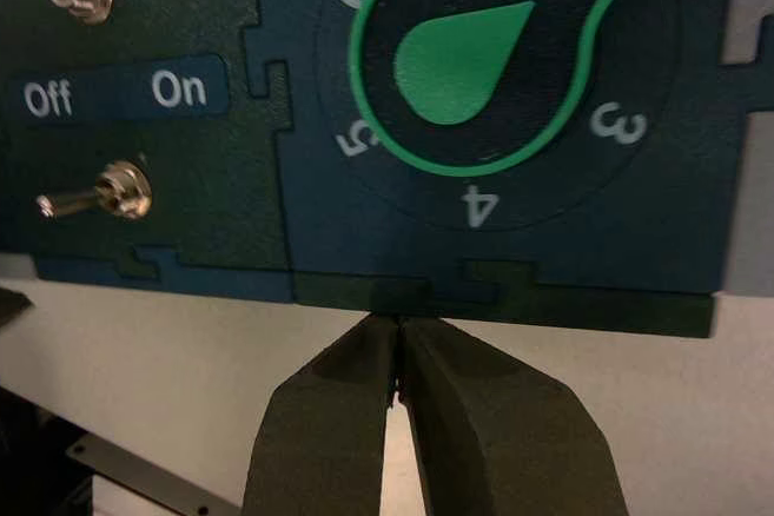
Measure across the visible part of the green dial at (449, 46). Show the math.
Real size: about 2.1 cm
Edges: (412, 29), (503, 72)
Size in the image = sqrt((503 - 412)^2 + (72 - 29)^2) = 101 px
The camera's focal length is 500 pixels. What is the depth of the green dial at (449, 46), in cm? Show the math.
Distance = focal length * real size / size in the image = 500 * 2.1 / 101 = 10.4 cm
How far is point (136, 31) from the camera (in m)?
0.12
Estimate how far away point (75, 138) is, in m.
0.14
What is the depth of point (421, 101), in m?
0.11
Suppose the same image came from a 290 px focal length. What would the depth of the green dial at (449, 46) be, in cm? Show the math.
Distance = focal length * real size / size in the image = 290 * 2.1 / 101 = 6.0 cm
